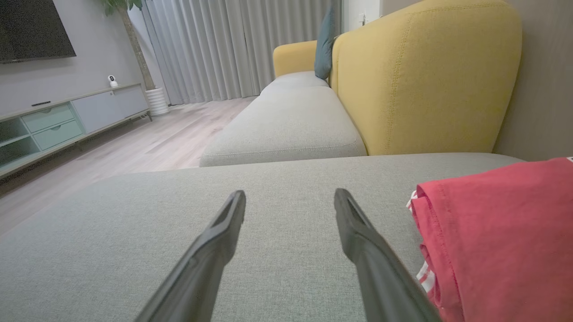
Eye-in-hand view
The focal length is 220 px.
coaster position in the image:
not visible
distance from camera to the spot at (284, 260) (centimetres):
26.3
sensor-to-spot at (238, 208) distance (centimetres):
9.7
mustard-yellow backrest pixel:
(425, 84)
